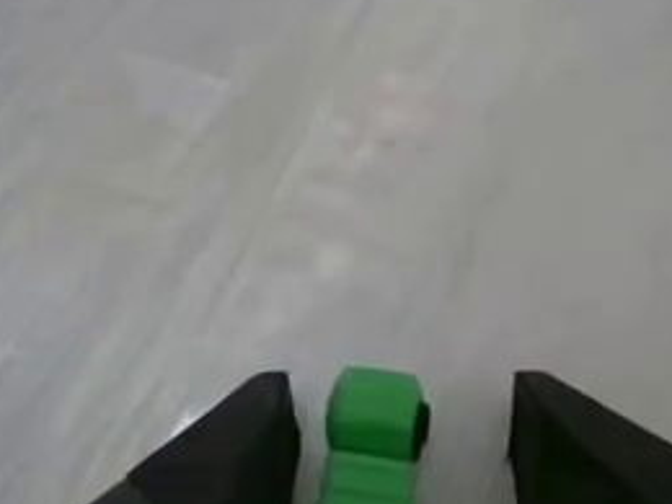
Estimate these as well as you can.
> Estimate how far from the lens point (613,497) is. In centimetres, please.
7.5 centimetres
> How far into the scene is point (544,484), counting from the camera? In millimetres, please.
91 millimetres
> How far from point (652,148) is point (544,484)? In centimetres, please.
5.7 centimetres
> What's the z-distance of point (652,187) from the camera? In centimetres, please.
12.1 centimetres
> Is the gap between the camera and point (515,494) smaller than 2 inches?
no
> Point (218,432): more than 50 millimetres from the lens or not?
yes
